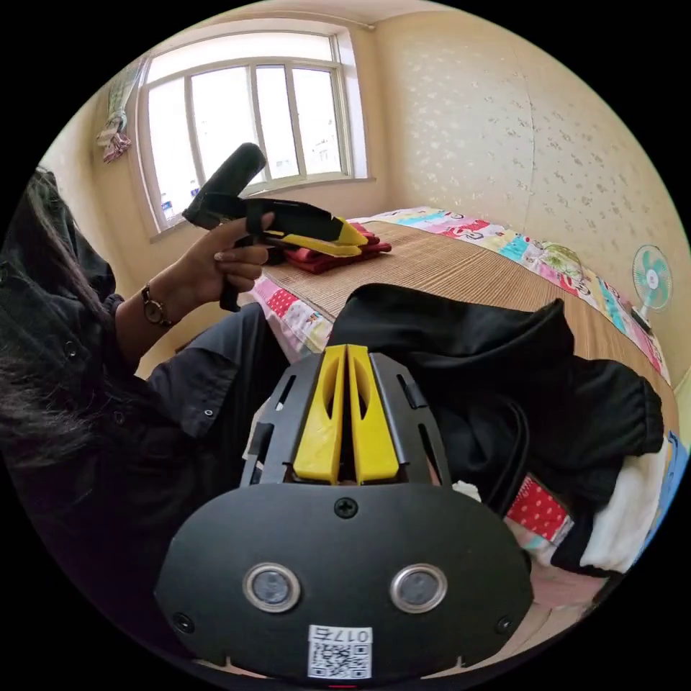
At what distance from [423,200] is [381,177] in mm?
425

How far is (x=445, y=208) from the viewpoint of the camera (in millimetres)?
1190

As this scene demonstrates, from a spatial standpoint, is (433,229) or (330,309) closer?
(330,309)

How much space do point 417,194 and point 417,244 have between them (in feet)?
3.62

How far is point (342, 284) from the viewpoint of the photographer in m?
0.50

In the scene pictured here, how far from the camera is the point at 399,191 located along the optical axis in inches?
54.37

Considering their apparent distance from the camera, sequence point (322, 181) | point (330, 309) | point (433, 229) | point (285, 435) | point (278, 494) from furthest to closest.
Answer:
point (322, 181)
point (433, 229)
point (330, 309)
point (285, 435)
point (278, 494)

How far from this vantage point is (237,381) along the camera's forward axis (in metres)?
0.34

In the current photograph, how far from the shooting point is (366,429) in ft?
0.24

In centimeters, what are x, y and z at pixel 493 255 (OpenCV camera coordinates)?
(57.6, -38.4, 61.7)

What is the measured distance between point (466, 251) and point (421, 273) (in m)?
0.31

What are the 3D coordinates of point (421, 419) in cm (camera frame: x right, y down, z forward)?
(2.9, 2.6, 7.4)

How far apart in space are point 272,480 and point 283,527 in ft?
0.06

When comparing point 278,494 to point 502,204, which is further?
point 502,204

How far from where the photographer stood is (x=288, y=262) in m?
0.64

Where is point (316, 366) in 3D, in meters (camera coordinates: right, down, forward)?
(-0.015, 0.006, 0.099)

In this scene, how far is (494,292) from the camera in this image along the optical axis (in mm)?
436

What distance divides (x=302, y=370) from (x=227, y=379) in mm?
294

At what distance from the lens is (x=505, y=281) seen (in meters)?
0.48

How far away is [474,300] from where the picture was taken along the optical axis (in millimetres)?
418

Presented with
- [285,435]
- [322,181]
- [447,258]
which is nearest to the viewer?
[285,435]

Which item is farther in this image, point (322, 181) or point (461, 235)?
point (322, 181)

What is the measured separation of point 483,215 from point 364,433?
1633mm
